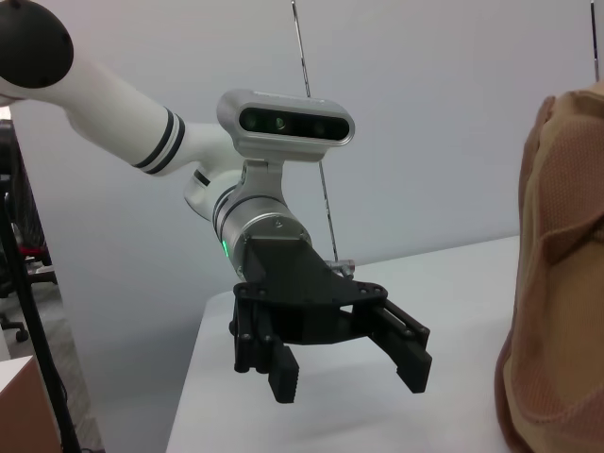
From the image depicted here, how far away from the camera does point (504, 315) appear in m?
0.561

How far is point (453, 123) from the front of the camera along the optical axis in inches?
31.72

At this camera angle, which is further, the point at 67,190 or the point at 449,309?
the point at 67,190

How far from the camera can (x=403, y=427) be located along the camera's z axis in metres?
0.404

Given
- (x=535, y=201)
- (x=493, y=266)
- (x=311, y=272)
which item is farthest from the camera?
(x=493, y=266)

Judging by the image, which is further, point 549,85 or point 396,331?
point 549,85

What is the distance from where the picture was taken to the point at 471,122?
808 mm

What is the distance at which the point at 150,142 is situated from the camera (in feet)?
1.547

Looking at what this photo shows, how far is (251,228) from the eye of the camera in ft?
1.374

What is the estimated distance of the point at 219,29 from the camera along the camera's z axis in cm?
74.6

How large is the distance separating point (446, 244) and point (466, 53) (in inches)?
10.59

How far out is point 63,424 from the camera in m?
1.509

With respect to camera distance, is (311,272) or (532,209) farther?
(311,272)

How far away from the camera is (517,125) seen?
0.816m

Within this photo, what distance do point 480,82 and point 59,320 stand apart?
101.18 inches

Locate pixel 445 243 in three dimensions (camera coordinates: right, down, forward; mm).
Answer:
(201, 22, 837)

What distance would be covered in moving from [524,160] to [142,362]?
646mm

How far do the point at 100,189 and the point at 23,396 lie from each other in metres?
0.671

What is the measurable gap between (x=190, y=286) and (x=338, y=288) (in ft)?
1.605

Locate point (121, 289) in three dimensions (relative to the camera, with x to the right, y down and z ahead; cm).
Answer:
(-25.8, 8.5, 79.1)

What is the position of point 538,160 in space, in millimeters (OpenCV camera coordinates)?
(122, -36, 306)

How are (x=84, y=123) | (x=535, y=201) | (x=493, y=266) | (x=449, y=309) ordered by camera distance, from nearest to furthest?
(x=535, y=201)
(x=84, y=123)
(x=449, y=309)
(x=493, y=266)

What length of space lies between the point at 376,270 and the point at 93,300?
389 mm
